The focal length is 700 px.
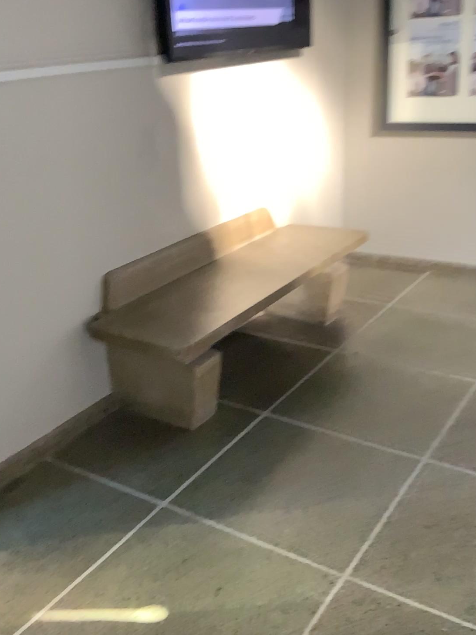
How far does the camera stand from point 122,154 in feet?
9.53

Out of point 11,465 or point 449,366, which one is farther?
point 449,366

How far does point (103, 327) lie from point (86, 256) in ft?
1.00

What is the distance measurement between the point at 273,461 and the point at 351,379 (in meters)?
0.73

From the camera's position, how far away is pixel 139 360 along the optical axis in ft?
9.19

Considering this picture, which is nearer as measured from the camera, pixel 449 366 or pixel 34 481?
pixel 34 481

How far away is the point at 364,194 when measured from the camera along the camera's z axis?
4584 millimetres

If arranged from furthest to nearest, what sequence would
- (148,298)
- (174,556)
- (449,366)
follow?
(449,366), (148,298), (174,556)

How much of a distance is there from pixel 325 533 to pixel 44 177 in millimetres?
1593

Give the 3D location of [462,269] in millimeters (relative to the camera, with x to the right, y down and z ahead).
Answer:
(1405, -303, 4419)

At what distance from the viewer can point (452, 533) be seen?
222cm

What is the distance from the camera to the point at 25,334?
261 centimetres

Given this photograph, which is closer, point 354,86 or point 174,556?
point 174,556

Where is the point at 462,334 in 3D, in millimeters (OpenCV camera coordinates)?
(1142, 86, 3592)

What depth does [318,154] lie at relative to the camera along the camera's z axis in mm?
4388

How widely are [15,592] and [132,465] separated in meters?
0.69

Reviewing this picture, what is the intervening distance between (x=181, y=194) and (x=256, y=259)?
49cm

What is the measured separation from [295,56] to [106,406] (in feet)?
7.46

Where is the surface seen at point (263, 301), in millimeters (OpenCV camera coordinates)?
(107, -67, 2979)

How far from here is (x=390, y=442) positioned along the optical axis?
272cm

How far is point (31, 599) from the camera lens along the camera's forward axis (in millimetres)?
2035

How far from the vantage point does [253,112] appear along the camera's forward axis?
12.1ft

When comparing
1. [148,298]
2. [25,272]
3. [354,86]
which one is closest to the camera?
[25,272]
